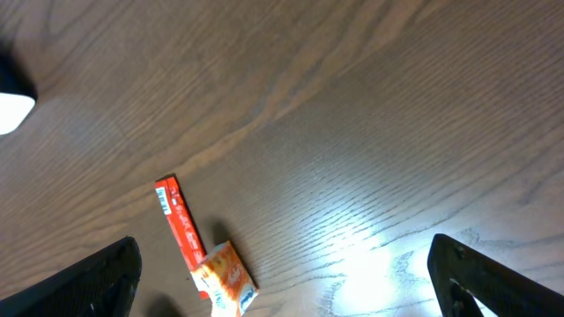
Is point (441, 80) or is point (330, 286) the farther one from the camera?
Point (330, 286).

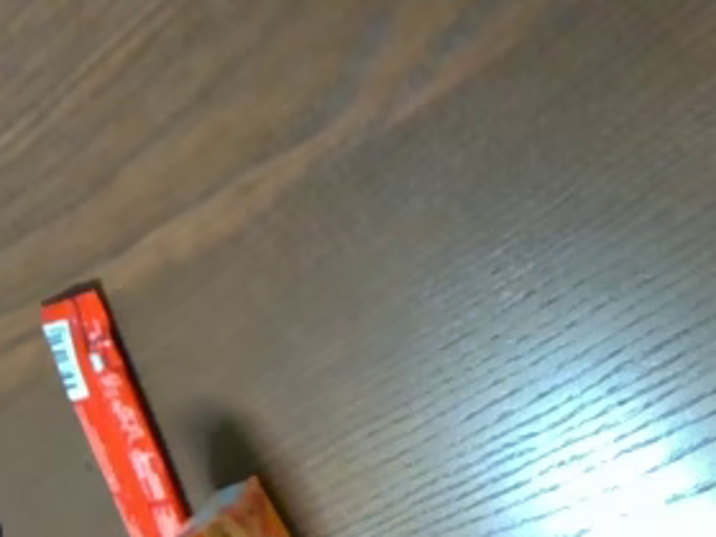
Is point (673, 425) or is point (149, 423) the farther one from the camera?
Point (149, 423).

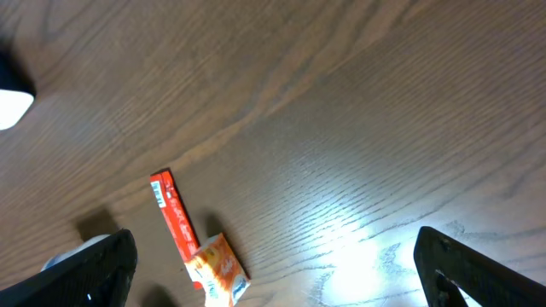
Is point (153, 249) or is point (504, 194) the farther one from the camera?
Point (153, 249).

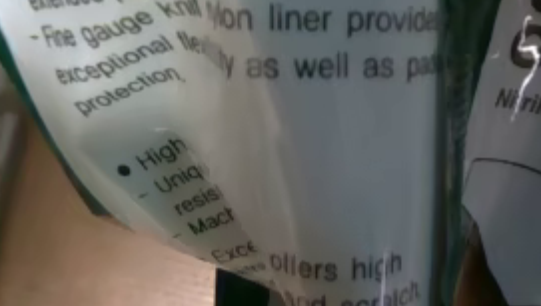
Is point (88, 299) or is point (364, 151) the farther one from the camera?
Point (88, 299).

